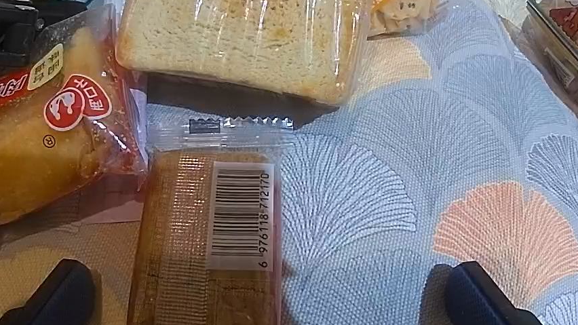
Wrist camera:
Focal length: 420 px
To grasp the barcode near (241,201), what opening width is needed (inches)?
~0.6 inches.
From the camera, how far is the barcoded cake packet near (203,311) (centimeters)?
~8.7 centimeters.
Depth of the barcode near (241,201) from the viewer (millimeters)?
~103 millimeters.
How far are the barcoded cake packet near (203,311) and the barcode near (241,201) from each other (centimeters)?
~2.9 centimeters.
